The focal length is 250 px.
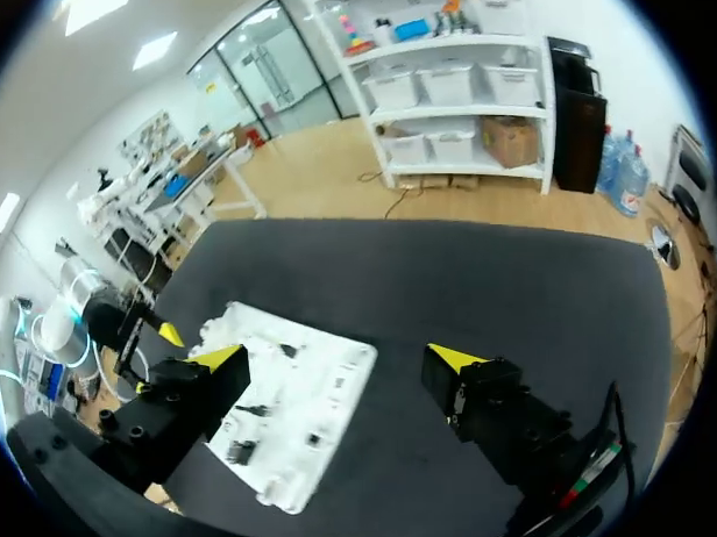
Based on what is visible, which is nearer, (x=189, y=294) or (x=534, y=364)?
(x=534, y=364)

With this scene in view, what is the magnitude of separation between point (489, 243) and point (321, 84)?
311.1cm

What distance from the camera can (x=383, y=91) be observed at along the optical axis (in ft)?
3.66

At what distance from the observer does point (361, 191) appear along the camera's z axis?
166.7 cm

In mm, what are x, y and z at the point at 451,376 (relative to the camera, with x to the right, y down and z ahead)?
(36, 41, 83)

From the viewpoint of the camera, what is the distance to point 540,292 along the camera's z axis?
25.1 centimetres

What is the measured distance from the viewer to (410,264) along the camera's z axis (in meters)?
0.35

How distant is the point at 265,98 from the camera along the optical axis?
2.68 meters

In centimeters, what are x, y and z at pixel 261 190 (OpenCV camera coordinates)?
(-98.1, -80.0, 227.9)

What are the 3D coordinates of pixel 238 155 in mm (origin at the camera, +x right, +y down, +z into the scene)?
(-1677, -1598, 2900)

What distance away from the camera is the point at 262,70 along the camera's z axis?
2288 mm

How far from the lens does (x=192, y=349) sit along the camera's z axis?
39.1 cm

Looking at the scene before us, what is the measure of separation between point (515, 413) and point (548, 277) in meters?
0.29

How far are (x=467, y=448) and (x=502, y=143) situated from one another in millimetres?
1417

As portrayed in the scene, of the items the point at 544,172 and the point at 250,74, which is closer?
the point at 544,172

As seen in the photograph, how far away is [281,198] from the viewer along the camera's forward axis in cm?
201.1

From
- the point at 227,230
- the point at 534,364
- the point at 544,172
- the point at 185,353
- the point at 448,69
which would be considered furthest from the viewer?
the point at 544,172

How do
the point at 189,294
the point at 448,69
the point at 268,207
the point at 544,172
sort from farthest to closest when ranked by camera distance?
the point at 268,207, the point at 544,172, the point at 448,69, the point at 189,294

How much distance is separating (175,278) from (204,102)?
4049 millimetres

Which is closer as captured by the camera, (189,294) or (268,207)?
(189,294)

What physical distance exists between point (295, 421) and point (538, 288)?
35.0 centimetres

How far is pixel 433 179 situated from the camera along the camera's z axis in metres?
1.45

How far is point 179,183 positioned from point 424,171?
168.8cm
